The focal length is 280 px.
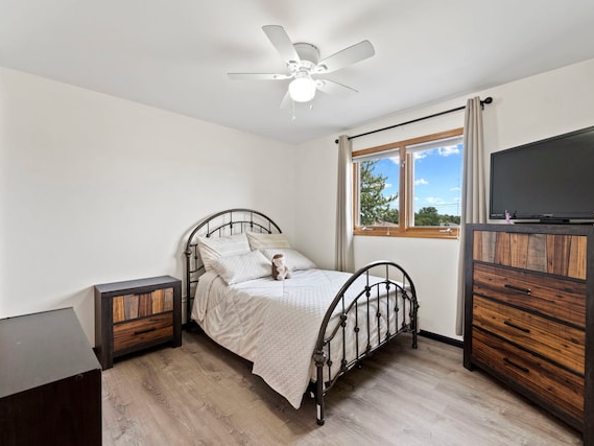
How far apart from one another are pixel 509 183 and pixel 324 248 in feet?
7.66

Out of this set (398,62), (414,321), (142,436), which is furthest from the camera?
(414,321)

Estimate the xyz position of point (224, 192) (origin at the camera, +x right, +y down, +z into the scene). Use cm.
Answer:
(-93, -39, 365)

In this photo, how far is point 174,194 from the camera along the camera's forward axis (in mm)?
3202

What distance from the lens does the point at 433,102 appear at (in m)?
2.83

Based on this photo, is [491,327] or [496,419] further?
[491,327]

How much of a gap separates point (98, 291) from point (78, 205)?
32.0 inches

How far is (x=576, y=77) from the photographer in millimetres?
2092

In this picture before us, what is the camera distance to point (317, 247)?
13.5ft

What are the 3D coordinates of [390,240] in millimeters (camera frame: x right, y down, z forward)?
(1128, 212, 3306)

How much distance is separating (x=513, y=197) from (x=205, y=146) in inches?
127

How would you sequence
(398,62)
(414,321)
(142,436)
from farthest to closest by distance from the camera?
(414,321) → (398,62) → (142,436)

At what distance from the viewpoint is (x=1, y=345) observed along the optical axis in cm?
101

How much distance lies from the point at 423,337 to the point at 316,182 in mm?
2424

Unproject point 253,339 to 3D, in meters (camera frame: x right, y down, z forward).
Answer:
(-0.35, 0.94, 2.25)

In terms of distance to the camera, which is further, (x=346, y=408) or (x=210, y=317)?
(x=210, y=317)

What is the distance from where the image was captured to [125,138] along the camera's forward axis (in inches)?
113

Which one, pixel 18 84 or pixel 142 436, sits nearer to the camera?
pixel 142 436

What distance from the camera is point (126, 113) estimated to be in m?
2.86

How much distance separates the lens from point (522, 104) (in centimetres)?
235

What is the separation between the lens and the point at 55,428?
0.76m

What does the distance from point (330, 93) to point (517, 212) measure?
180 cm

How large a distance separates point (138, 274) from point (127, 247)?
0.99 ft
